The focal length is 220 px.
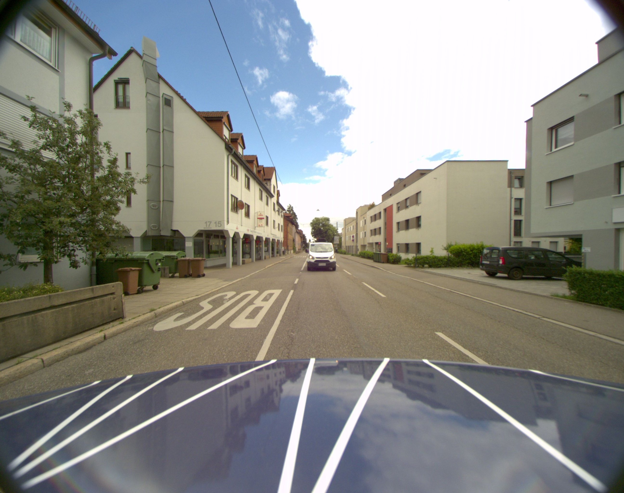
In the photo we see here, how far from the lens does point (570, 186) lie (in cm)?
1051

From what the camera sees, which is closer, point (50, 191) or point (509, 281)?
point (50, 191)

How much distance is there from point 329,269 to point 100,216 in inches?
516

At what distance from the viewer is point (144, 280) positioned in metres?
7.54

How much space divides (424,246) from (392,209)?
1142 cm

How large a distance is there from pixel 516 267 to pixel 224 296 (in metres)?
13.1

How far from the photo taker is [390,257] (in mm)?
21378

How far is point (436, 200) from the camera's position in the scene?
71.0 feet

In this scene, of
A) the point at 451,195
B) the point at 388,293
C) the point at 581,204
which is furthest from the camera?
the point at 451,195

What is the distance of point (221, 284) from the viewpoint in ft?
34.0

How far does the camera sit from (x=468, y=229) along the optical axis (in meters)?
19.7

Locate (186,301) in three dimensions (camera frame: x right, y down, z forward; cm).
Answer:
(-407, 169, 702)

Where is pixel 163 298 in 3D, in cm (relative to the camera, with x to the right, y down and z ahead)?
(-518, 170, 758)

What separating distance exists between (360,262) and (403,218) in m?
10.2

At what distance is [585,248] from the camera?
9786mm

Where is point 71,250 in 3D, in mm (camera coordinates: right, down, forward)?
(-6902, 46, 6260)

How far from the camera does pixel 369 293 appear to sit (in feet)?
26.7

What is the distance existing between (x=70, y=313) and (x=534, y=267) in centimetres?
1603

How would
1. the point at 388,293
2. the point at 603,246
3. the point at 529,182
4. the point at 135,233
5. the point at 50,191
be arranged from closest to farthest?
the point at 50,191 < the point at 388,293 < the point at 603,246 < the point at 529,182 < the point at 135,233

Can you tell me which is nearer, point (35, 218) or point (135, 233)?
point (35, 218)

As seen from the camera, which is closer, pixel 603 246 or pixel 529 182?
pixel 603 246

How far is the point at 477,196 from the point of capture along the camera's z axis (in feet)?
64.6

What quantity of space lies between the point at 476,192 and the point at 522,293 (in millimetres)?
15300
